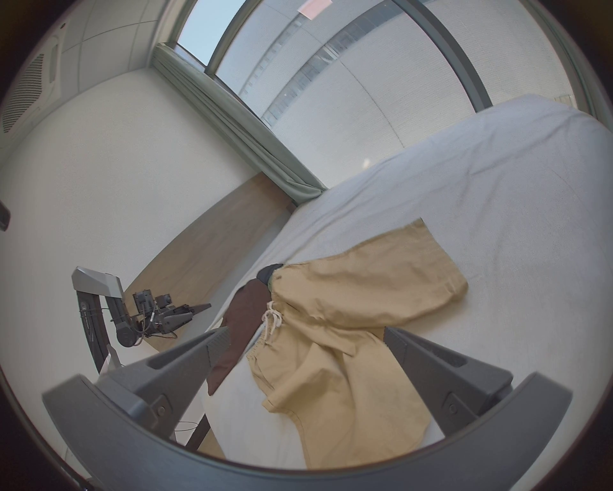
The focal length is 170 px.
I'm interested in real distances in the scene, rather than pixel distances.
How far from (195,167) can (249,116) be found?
22.28 inches

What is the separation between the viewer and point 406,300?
0.22 metres

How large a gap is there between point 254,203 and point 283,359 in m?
1.16

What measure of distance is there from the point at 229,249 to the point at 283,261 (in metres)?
0.51

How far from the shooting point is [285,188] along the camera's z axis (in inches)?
51.60

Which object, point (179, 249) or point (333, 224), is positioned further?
point (179, 249)

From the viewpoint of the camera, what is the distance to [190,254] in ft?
2.89

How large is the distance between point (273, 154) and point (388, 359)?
54.31 inches

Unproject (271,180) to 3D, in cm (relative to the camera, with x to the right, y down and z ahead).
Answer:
(-29.8, -58.4, 141.5)

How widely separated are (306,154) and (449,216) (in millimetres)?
1209

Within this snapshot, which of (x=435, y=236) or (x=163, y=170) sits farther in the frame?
(x=163, y=170)

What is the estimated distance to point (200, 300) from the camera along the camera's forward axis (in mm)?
846

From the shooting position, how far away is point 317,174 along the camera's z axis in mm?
1303

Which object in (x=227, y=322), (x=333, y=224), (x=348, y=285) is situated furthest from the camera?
(x=333, y=224)

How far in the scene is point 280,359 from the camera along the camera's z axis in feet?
1.05

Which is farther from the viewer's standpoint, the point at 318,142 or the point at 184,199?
the point at 318,142

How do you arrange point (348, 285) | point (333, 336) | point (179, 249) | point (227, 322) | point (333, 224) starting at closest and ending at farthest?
point (333, 336)
point (348, 285)
point (227, 322)
point (333, 224)
point (179, 249)

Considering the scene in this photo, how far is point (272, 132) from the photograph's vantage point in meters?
1.12

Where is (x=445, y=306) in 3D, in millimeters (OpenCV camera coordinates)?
(200, 86, 184)

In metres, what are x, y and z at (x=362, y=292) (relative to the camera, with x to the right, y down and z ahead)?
(0.112, 0.091, 0.305)

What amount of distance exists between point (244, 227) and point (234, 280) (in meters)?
0.38

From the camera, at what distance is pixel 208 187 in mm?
1085

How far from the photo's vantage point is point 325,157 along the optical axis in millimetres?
1188
